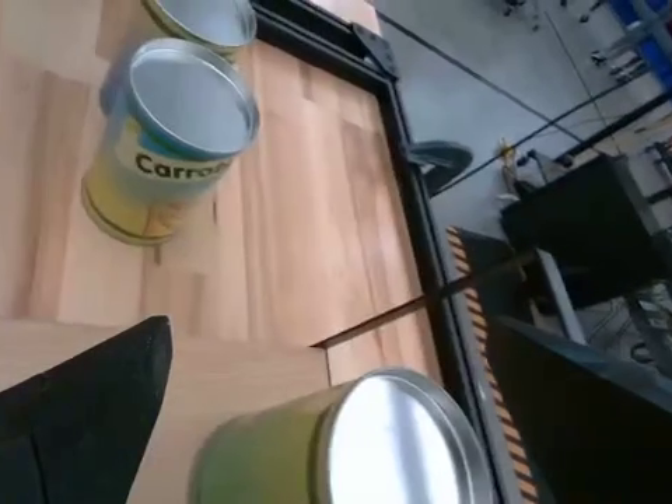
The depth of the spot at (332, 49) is 47 centimetres.
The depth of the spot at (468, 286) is 19 centimetres.
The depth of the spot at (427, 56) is 268 centimetres.
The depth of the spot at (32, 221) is 23 centimetres.
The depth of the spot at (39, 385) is 7 centimetres.
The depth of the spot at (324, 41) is 46 centimetres.
